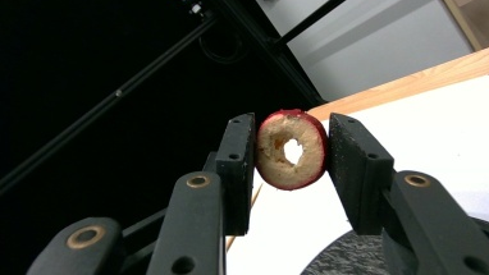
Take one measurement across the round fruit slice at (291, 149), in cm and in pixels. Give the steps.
True span ≈ 3.1 cm
Endpoints: (289, 190), (294, 109)
Apparent span = √((294 - 289)² + (190 - 109)²) = 81 px
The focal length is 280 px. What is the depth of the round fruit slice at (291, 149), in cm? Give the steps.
Distance = focal length · true span / apparent span = 280 · 3.1 / 81 = 10.7 cm
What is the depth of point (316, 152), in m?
0.105
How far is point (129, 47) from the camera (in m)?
1.305
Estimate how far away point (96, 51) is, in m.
1.228
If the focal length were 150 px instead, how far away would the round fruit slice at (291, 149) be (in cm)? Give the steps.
Distance = focal length · true span / apparent span = 150 · 3.1 / 81 = 5.7 cm
